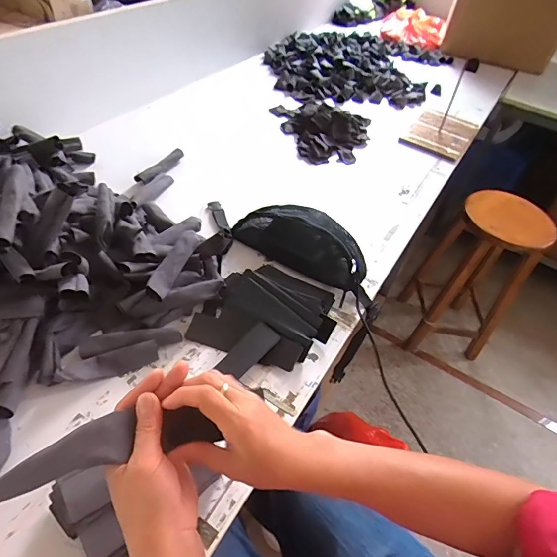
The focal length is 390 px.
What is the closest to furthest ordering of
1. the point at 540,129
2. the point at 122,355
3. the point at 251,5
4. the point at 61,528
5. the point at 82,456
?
the point at 82,456, the point at 61,528, the point at 122,355, the point at 251,5, the point at 540,129

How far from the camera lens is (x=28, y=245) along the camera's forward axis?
0.58 metres

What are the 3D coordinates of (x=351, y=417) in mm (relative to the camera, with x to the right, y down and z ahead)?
(209, 396, 1117)

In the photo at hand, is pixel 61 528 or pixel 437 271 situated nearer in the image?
pixel 61 528

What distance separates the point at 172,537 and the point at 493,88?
1819mm

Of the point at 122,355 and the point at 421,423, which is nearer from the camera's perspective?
the point at 122,355

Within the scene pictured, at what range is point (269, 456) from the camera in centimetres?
33.4

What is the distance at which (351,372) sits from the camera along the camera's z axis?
1.54m

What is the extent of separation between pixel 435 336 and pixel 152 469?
151.0 centimetres

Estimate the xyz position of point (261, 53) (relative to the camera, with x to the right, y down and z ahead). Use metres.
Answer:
(-0.066, -0.873, 1.513)

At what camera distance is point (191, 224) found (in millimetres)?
740

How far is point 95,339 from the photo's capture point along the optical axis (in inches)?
23.68

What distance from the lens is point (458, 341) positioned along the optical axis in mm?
1628

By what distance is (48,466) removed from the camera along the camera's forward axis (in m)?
0.31

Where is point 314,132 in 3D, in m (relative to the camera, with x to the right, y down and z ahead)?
(0.100, -0.408, 1.088)

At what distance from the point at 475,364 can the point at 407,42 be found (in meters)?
1.38

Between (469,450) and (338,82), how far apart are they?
1376 millimetres

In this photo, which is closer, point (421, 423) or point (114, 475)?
point (114, 475)

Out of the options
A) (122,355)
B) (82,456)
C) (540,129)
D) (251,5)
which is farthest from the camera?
(540,129)

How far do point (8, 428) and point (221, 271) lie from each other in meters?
0.41

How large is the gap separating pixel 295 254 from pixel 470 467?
48.1 cm

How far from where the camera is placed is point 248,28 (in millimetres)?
1441

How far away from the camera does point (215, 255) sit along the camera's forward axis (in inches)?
29.39
